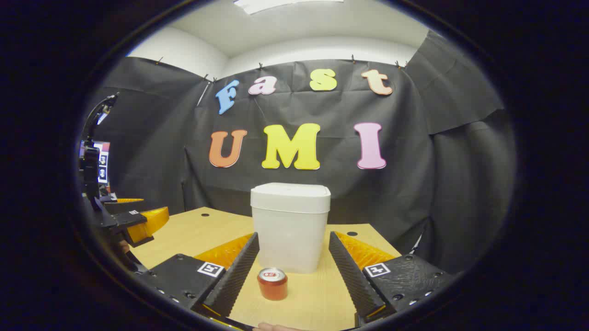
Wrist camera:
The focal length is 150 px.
Measure the bin at pixel [290, 225] to the desk at pixel [198, 225], straight line. Reply in plain English.
The direct distance between the bin at pixel [290, 225] and the desk at pixel [198, 225] works out to 0.613m.
depth check: the desk at pixel [198, 225] beyond the bin at pixel [290, 225]? Reply YES or NO.
YES.
Which is farther out, the point at [297, 230] or the point at [280, 70]? Reply in plain English.
Of the pair the point at [297, 230] and the point at [280, 70], the one farther out is the point at [280, 70].
How much distance separates the camera from the point at [197, 108]? Reply in plain English.
From the lens, the point at [197, 108] is about 0.997m away.
Kindly provide the distance between the point at [197, 108] and the point at [297, 230]. Reply in plain English.
Measured point to point, the point at [197, 108] and the point at [297, 230] are 1.370m apart.
Range to the point at [347, 208]? Reply in plain English.
The distance between the lens and the point at [347, 208] is 0.777m.
Camera distance of the point at [219, 85]? Reply in plain English.
Relative to the camera, the point at [219, 85] sits at a depth of 1.035m.
